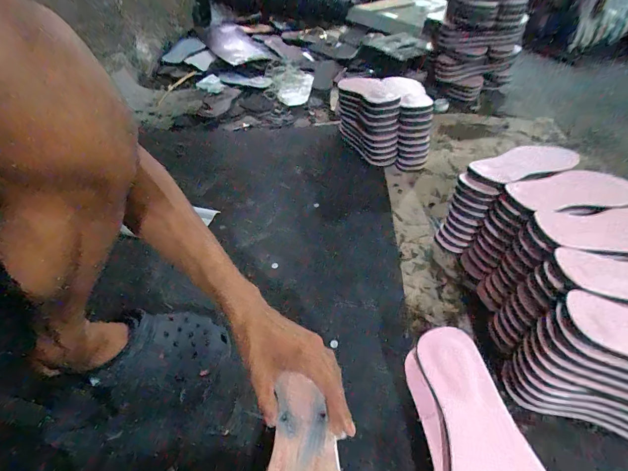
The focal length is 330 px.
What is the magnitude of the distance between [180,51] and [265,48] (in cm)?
37.4

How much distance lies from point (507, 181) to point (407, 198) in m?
0.246

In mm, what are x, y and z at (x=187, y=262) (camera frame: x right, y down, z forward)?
(-143, 31, 374)

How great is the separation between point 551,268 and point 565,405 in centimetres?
16.9

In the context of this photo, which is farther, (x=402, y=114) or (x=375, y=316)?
(x=402, y=114)

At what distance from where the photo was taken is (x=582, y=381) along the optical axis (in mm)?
381

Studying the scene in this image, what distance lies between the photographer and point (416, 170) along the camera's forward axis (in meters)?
0.820

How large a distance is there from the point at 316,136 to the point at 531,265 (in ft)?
2.424

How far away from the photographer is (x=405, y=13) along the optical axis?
1.917m

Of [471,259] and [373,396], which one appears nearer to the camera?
[373,396]

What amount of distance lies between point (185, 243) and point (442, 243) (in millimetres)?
485

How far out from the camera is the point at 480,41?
1023mm

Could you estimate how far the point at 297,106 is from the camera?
120.3cm

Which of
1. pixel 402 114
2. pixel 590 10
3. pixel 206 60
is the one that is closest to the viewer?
pixel 402 114

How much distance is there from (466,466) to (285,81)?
4.173 ft

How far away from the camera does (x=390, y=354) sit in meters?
0.513

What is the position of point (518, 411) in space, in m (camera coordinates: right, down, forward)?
(0.269, 0.233, 0.436)

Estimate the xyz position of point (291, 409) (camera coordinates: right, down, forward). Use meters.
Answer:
(-0.026, 0.204, 0.388)

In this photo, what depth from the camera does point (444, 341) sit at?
0.404m

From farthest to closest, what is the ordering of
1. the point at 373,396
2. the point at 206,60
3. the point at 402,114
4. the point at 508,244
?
the point at 206,60 → the point at 402,114 → the point at 508,244 → the point at 373,396

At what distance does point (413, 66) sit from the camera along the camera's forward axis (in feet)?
4.100

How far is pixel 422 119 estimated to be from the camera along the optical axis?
2.440 ft
